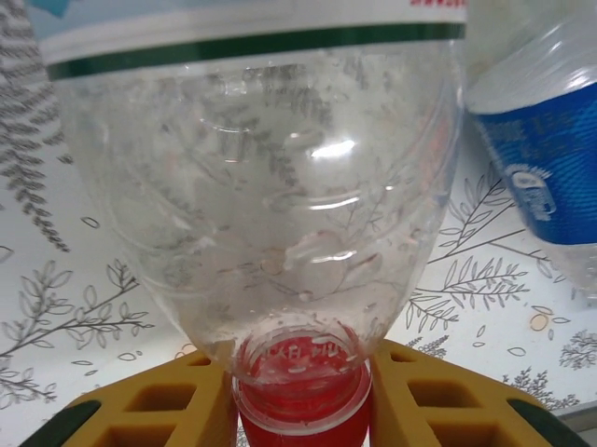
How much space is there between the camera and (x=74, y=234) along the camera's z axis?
0.360ft

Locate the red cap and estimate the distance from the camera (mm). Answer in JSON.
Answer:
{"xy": [300, 420], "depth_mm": 71}

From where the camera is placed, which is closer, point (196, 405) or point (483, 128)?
point (196, 405)

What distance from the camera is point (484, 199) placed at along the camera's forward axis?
0.13m

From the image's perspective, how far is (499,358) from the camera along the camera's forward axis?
14.3 centimetres

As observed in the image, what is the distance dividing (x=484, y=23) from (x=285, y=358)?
0.377 feet

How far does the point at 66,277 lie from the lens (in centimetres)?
11.3

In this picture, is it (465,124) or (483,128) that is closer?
(483,128)

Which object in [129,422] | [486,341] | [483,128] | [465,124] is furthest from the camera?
[486,341]

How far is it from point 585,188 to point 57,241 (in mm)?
141

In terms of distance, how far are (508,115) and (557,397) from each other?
0.13 metres

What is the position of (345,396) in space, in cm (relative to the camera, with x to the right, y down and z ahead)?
(1.0, 3.5, 7.3)

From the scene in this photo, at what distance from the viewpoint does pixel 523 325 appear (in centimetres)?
14.1

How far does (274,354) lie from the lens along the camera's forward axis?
0.221 ft

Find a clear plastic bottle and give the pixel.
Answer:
(262, 186)

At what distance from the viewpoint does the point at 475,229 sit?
0.421 ft

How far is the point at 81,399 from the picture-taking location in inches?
2.56

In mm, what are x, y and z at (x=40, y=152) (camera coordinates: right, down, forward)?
(-72, -20, 103)
